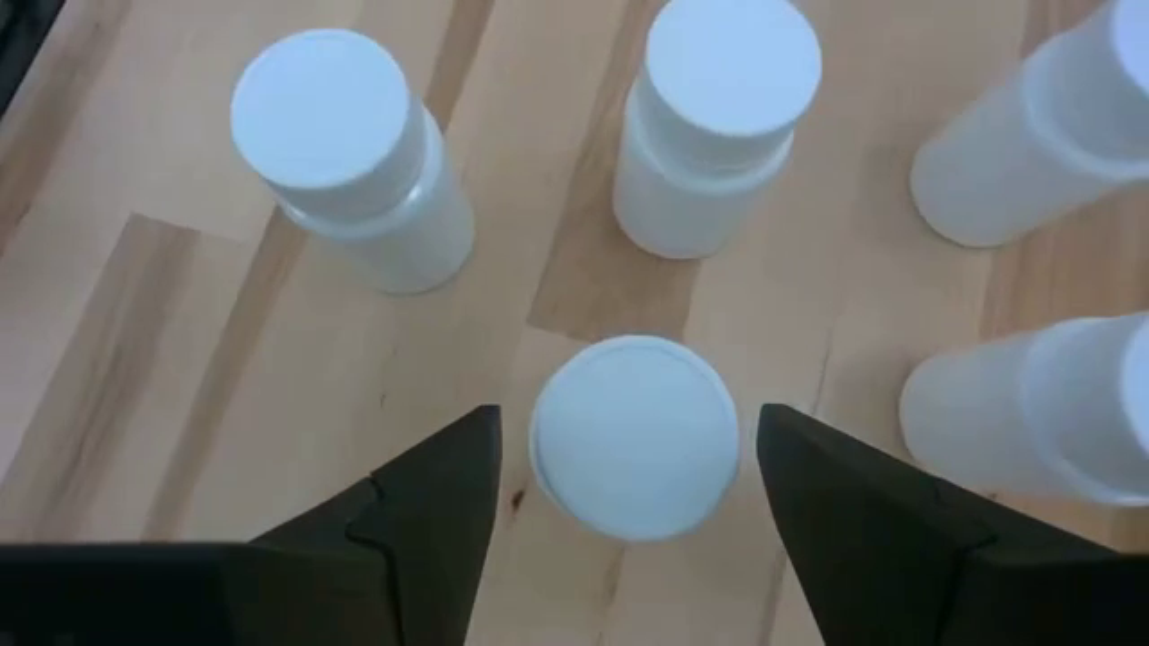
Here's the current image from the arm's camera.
On the horizontal interval spanning the centers of the bottle near [336, 135] and the round cap near [636, 419], which end, right or left, is the round cap near [636, 419] at?
right
Asked which side of the round cap near [636, 419] the bottle near [336, 135] is on, which answer would be a lie, left or right?
right
Suppose the gripper picks items starting from the bottom of the frame and working up. Which of the round cap near [636, 419] or the bottle near [336, 135] does it pick first?
the round cap
